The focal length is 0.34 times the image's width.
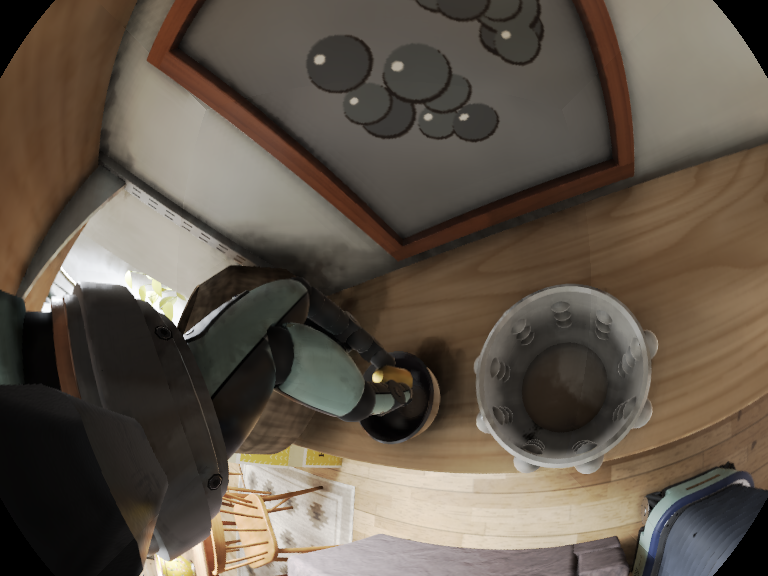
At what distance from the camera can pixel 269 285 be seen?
9.6cm

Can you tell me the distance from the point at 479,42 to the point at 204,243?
0.427 m

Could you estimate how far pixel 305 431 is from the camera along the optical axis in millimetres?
313

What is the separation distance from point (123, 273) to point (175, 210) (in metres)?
2.423

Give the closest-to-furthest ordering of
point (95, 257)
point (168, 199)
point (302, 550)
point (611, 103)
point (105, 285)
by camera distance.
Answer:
point (105, 285)
point (611, 103)
point (168, 199)
point (302, 550)
point (95, 257)

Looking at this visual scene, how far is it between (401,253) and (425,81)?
0.644 ft

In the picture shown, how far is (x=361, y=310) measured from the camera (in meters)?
0.354

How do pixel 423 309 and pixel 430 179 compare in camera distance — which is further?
pixel 423 309

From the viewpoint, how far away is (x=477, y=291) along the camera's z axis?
0.838ft

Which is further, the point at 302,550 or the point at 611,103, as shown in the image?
the point at 302,550

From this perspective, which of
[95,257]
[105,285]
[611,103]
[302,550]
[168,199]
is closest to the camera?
[105,285]

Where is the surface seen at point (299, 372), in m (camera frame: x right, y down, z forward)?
(-0.025, 0.025, 0.072)

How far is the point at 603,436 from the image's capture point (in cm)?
9.7

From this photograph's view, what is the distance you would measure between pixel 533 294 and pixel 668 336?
0.448 feet

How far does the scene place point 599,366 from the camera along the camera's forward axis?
14.6 cm

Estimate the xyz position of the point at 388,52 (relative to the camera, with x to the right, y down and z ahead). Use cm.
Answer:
(0.3, -16.5, 13.3)

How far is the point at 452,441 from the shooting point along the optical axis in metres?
0.199

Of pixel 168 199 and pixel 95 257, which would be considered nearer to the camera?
pixel 168 199

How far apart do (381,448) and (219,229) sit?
34.7 cm

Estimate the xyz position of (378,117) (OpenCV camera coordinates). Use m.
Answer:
(-0.004, -0.137, 0.181)

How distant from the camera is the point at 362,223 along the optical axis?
274 mm

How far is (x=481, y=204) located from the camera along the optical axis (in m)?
0.250

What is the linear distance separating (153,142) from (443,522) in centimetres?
140.4
